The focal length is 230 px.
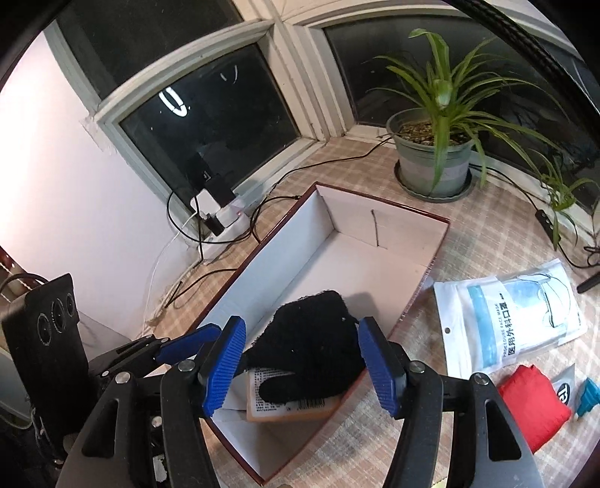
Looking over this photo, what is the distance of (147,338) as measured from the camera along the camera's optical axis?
16.6cm

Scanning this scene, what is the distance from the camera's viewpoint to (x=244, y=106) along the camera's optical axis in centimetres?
43.4

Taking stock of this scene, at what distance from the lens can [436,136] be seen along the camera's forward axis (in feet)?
0.653

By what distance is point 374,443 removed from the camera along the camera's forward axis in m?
0.189

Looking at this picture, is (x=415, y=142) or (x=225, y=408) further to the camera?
(x=415, y=142)

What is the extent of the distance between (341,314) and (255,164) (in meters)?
0.451

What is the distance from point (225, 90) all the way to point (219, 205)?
0.263m

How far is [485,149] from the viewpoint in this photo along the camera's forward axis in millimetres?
312

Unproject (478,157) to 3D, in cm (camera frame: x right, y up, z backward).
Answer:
(35.5, 20.7, -32.5)

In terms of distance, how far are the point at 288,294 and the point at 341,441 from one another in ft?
0.718

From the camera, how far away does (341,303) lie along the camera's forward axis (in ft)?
0.793

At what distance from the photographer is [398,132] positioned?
0.326m

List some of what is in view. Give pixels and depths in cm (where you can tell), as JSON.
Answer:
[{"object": "glove", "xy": [311, 349], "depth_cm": 21.9}, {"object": "face mask packet", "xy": [514, 319]}]

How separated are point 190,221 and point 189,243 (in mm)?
46

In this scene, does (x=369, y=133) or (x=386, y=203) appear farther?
(x=369, y=133)

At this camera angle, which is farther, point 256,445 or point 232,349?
point 256,445

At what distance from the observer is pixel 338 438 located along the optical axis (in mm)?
206

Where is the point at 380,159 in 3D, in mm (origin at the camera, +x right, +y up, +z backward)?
(173, 218, -446)
